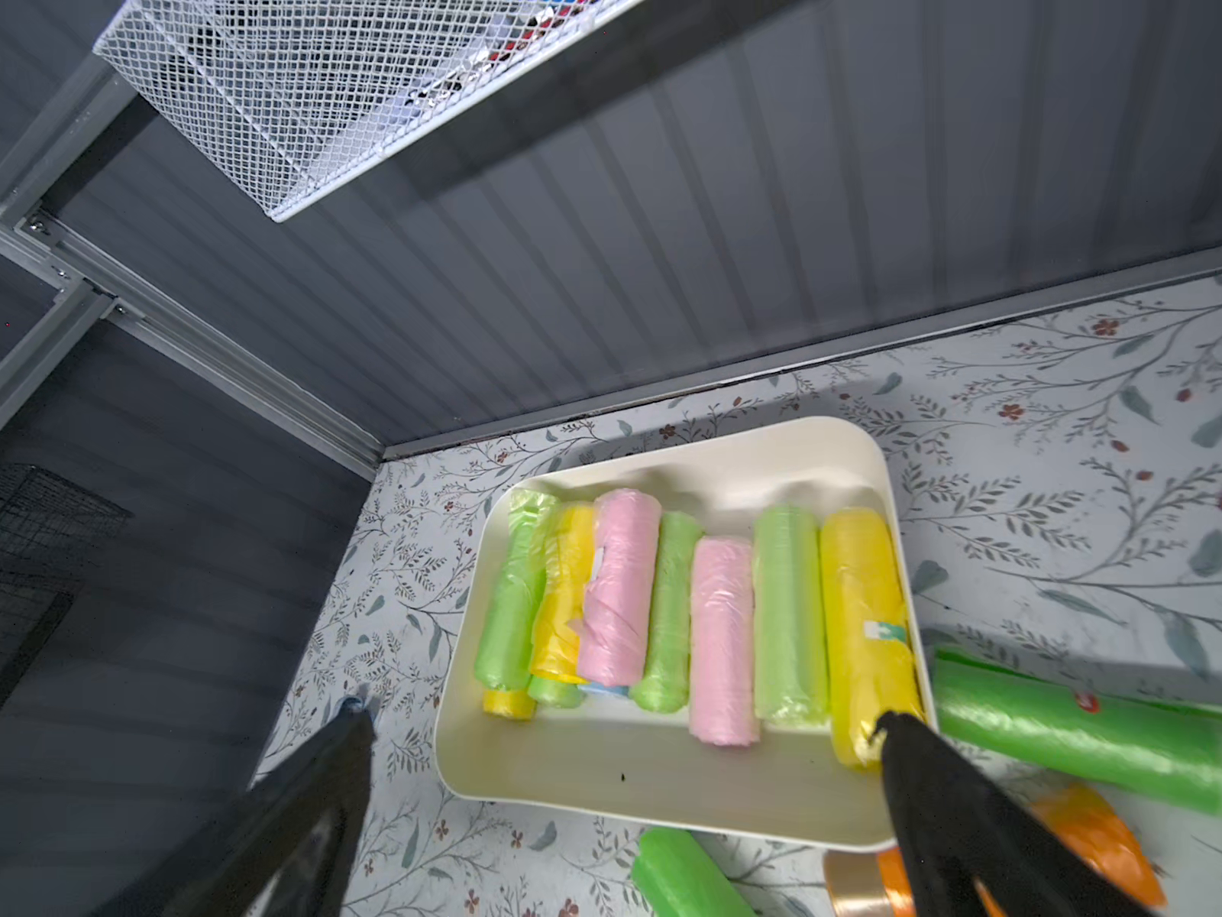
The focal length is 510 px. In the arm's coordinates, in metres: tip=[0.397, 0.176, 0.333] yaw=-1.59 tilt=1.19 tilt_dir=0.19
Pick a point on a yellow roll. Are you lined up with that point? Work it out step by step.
Yellow roll: pixel (869, 647)
Going straight down, the gripper lands at: (850, 841)
Error right in the picture ~ 0.032 m
Error up in the picture ~ 0.095 m
Picture right, in the arm's axes = (cos(yaw), sin(yaw)) = (cos(-1.59), sin(-1.59)) = (-0.019, -1.000)
Picture up, in the arm's axes = (-sin(yaw), cos(yaw)) = (1.000, -0.019)
Move = error right * picture right + error up * picture up = 0.032 * (-0.019, -1.000) + 0.095 * (1.000, -0.019) = (0.094, -0.034) m
Target = tip + move = (0.397, 0.176) + (0.094, -0.034) = (0.491, 0.142) m
Length of the move = sqrt(0.094**2 + (-0.034)**2) = 0.100 m
Lined up (within 0.02 m)? 0.100 >= 0.02, so no
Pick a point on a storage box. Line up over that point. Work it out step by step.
Storage box: pixel (604, 759)
Going straight down, the gripper lands at: (850, 841)
Error right in the picture ~ -0.188 m
Error up in the picture ~ 0.059 m
Picture right, in the arm's axes = (cos(yaw), sin(yaw)) = (cos(-1.59), sin(-1.59)) = (-0.019, -1.000)
Picture up, in the arm's axes = (-sin(yaw), cos(yaw)) = (1.000, -0.019)
Move = error right * picture right + error up * picture up = -0.188 * (-0.019, -1.000) + 0.059 * (1.000, -0.019) = (0.063, 0.187) m
Target = tip + move = (0.397, 0.176) + (0.063, 0.187) = (0.460, 0.363) m
Length of the move = sqrt(0.063**2 + 0.187**2) = 0.197 m
Already lined up (within 0.02 m)? 0.197 >= 0.02, so no
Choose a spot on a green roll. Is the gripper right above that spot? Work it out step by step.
Green roll: pixel (661, 692)
Going straight down, the gripper lands at: (850, 841)
Error right in the picture ~ -0.115 m
Error up in the picture ~ 0.087 m
Picture right, in the arm's axes = (cos(yaw), sin(yaw)) = (cos(-1.59), sin(-1.59)) = (-0.019, -1.000)
Picture up, in the arm's axes = (-sin(yaw), cos(yaw)) = (1.000, -0.019)
Move = error right * picture right + error up * picture up = -0.115 * (-0.019, -1.000) + 0.087 * (1.000, -0.019) = (0.089, 0.113) m
Target = tip + move = (0.397, 0.176) + (0.089, 0.113) = (0.486, 0.289) m
Length of the move = sqrt(0.089**2 + 0.113**2) = 0.144 m
Lined up (within 0.02 m)? 0.144 >= 0.02, so no
